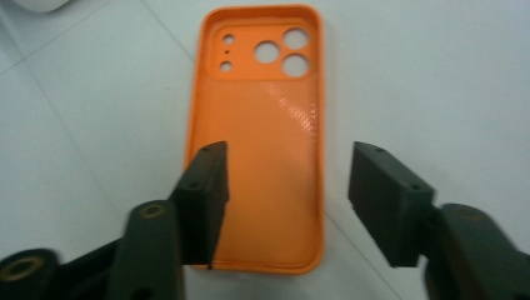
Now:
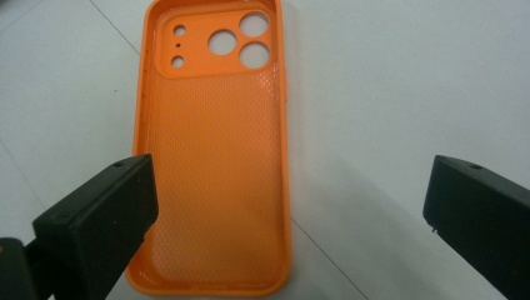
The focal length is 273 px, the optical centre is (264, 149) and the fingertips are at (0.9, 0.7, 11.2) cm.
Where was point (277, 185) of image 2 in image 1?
[313, 181]
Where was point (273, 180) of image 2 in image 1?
[310, 176]
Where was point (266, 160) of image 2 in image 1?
[304, 157]
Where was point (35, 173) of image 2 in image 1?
[93, 156]
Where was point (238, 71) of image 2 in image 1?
[280, 79]
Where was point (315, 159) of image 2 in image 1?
[347, 159]
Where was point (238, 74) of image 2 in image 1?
[280, 81]
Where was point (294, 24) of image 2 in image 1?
[332, 40]
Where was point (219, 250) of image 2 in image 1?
[261, 232]
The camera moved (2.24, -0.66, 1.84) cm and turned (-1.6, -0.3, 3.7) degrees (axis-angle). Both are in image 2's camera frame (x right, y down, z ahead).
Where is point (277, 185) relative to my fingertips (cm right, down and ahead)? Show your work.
In image 1: (313, 181)
Lens distortion: small
Without the rotation = (313, 181) rotated by (1.6, 0.3, -3.7) degrees = (316, 170)
Shift in x = 316 − 277 = 39 px
Pixels from centre = 316 − 264 = 52 px
Depth = (focal length × move right − pixels from centre × move ahead) / shift = (273 × 2.24 − 52 × 1.84) / 39 = (611.52 − 95.68) / 39 = 515.84 / 39 = 13.2 cm
Right of the camera = (x − centre x) × depth / focal length = (277 − 264) × 13.2 / 273 = 0.6 cm
Down from the camera = (y − centre y) × depth / focal length = (185 − 149) × 13.2 / 273 = 1.7 cm
From the fingertips = (right, down, depth) − fingertips = (0.6, 1.7, 13.2) − (0.9, 0.7, 11.2) = (-0.3, 1.0, 2.0) cm
Between the fingers? no
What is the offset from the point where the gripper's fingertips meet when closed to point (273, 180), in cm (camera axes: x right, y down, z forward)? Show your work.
In image 1: (310, 176)
Lens distortion: small
Without the rotation = (310, 176) rotated by (1.6, 0.3, -3.7) degrees = (313, 165)
Shift in x = 313 − 273 = 40 px
Pixels from centre = 313 − 264 = 49 px
Depth = (focal length × move right − pixels from centre × move ahead) / shift = (273 × 2.24 − 49 × 1.84) / 40 = (611.52 − 90.16) / 40 = 521.36 / 40 = 13.0 cm
Right of the camera = (x − centre x) × depth / focal length = (273 − 264) × 13.0 / 273 = 0.4 cm
Down from the camera = (y − centre y) × depth / focal length = (180 − 149) × 13.0 / 273 = 1.5 cm
From the fingertips = (right, down, depth) − fingertips = (0.4, 1.5, 13.0) − (0.9, 0.7, 11.2) = (-0.5, 0.8, 1.8) cm
Between the fingers? no
